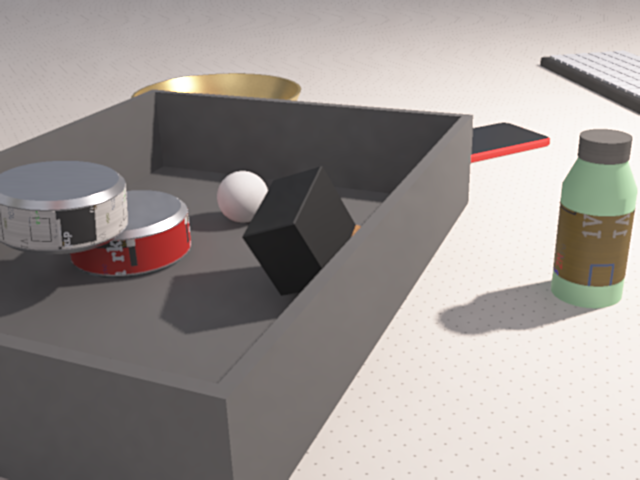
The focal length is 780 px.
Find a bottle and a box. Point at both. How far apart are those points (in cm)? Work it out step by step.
Bottle: pixel (595, 221), depth ≈ 45.9 cm
Box: pixel (298, 229), depth ≈ 45.7 cm
Offset across the image ≈ 17.5 cm
Depth offset = 45.9 - 45.7 = 0.2 cm
Total distance = √(offset across the image² + depth offset²) = √(17.5² + 0.2²) = 17.5 cm
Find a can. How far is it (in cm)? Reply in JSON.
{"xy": [61, 207], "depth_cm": 46.6}
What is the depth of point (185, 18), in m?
1.619
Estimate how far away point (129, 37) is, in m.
1.427
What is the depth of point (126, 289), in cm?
51.6
